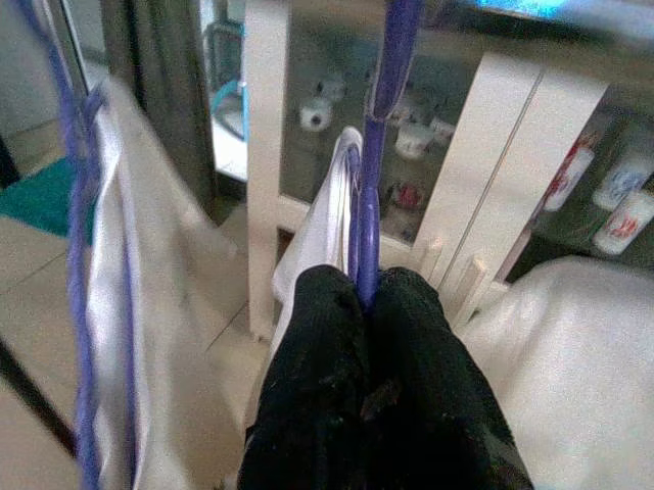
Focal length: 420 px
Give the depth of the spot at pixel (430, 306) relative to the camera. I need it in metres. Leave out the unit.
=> 0.077
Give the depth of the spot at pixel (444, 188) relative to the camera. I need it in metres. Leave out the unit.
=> 0.567
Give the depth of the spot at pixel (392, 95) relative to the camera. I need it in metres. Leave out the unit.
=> 0.077
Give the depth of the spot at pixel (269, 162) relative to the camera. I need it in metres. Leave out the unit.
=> 0.696
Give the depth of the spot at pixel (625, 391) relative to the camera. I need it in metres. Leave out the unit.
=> 0.242
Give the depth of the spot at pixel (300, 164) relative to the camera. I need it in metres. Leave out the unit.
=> 0.703
